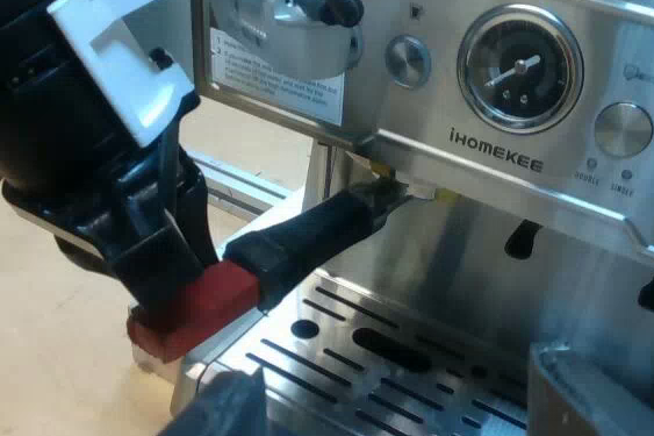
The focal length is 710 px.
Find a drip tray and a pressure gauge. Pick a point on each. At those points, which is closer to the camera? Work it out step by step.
Drip tray: at (390, 414), depth: about 41.5 cm
Pressure gauge: at (519, 65), depth: about 26.0 cm
Depths: 26.0 < 41.5
Answer: pressure gauge
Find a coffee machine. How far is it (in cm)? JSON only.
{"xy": [561, 92], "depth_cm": 25.7}
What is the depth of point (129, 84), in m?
0.23
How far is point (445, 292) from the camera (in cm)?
46.8
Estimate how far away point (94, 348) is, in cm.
50.6
